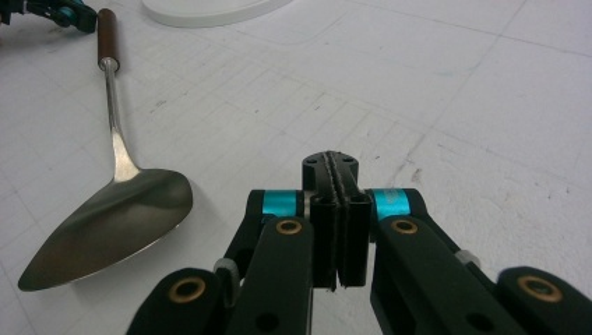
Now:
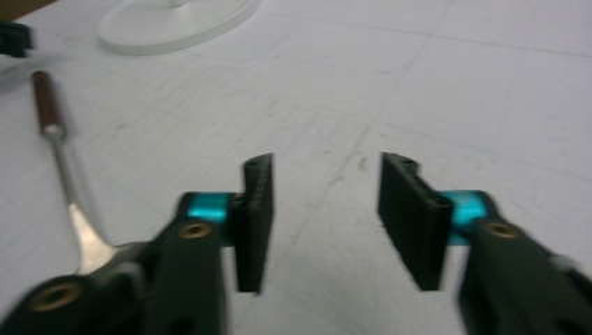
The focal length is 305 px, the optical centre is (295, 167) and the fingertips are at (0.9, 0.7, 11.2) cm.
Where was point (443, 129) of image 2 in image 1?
[510, 146]
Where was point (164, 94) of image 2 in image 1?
[205, 72]
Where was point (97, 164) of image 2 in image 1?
[134, 140]
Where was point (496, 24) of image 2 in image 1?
[580, 29]
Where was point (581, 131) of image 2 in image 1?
out of view
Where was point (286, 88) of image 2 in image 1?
[336, 80]
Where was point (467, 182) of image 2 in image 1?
[535, 211]
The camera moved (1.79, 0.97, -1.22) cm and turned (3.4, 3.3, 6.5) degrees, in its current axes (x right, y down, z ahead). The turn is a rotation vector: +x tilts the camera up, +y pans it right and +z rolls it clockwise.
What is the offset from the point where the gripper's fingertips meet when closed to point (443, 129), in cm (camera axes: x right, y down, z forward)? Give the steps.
In image 1: (510, 146)
Lens distortion: small
Corrected for the turn = (510, 146) rotated by (-3.4, -3.3, -6.5) degrees = (481, 142)
Parallax in x = 481 - 443 = 38 px
Pixels from centre = 481 - 295 = 186 px
Depth = (focal length · move right - pixels from centre · move ahead) / parallax = (305 · 1.79 - 186 · (-1.22)) / 38 = (545.95 - (-226.92)) / 38 = 772.87 / 38 = 20.3 cm
Right of the camera = (x - centre x) · depth / focal length = (443 - 295) · 20.3 / 305 = 9.9 cm
Down from the camera = (y - centre y) · depth / focal length = (129 - 167) · 20.3 / 305 = -2.5 cm
Offset = (right, down, depth) - fingertips = (9.9, -2.5, 20.3) - (0.9, 0.7, 11.2) = (9.0, -3.2, 9.1) cm
Between the fingers? no
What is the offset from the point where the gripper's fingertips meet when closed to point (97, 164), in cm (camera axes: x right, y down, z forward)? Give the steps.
In image 1: (134, 140)
Lens distortion: small
Corrected for the turn = (134, 140) rotated by (-3.4, -3.3, -6.5) degrees = (110, 178)
Parallax in y = 178 - 164 = 14 px
Pixels from centre = 178 - 167 = 11 px
Depth = (focal length · move down - pixels from centre · move ahead) / parallax = (305 · 0.97 - 11 · (-1.22)) / 14 = (295.85 - (-13.42)) / 14 = 309.27 / 14 = 22.1 cm
Right of the camera ≈ -14.5 cm
Down from the camera ≈ -0.2 cm
Offset = (right, down, depth) - fingertips = (-14.5, -0.2, 22.1) - (0.9, 0.7, 11.2) = (-15.4, -0.9, 10.9) cm
Between the fingers? no
